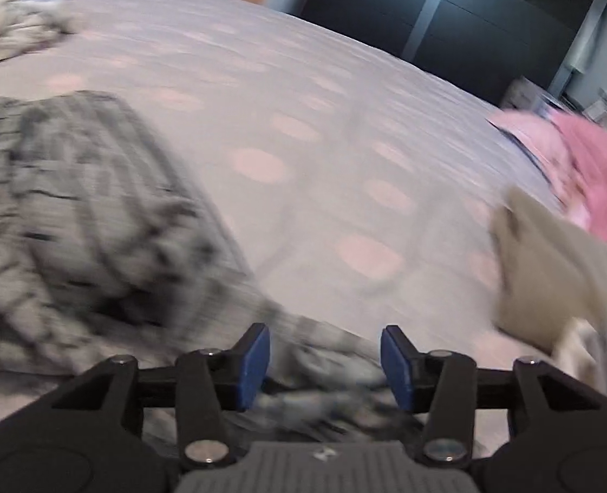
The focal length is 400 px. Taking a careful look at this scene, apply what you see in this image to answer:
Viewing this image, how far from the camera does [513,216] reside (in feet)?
1.64

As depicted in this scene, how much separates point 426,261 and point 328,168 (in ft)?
0.59

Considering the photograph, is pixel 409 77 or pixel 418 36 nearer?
pixel 409 77

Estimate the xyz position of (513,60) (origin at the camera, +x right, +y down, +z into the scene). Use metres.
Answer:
(1.230, -1.095, 1.942)

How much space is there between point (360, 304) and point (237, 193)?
0.17 metres

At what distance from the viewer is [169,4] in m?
0.99

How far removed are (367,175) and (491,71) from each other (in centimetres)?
203.4

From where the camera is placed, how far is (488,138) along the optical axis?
86.5 centimetres

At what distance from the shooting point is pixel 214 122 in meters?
0.51

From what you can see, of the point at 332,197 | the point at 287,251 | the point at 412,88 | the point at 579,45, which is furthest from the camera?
the point at 579,45

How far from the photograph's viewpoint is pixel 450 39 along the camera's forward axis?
79.29 inches

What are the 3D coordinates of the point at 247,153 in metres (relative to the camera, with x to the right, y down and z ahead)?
(-0.070, -0.114, 0.480)

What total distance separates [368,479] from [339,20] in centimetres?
255.1

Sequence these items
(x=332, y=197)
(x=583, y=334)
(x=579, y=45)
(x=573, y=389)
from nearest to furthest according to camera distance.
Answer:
1. (x=573, y=389)
2. (x=583, y=334)
3. (x=332, y=197)
4. (x=579, y=45)

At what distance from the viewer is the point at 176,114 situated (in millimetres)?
496

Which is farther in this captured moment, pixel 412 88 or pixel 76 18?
pixel 412 88

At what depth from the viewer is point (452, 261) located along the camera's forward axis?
0.46 metres

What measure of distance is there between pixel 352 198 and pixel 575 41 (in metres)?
2.29

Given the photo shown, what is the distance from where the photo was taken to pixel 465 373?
89 mm

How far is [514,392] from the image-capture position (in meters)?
0.08

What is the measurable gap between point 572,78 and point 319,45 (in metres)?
1.82

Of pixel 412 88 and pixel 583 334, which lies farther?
pixel 412 88

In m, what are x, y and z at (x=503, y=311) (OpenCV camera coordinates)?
(0.215, 0.073, 0.392)
